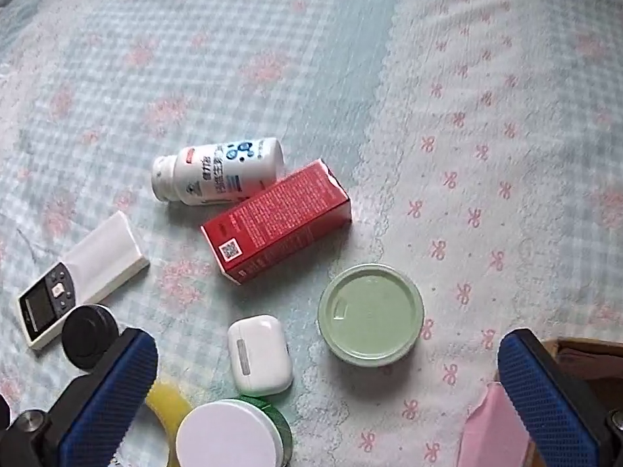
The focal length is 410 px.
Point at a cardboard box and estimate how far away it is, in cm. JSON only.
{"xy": [308, 204], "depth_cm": 28.9}
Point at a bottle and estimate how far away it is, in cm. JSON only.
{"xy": [235, 171], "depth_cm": 30.1}
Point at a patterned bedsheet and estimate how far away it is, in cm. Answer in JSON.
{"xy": [560, 159], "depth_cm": 32.0}
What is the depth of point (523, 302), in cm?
28.2
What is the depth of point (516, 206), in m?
0.310
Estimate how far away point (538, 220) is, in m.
0.303
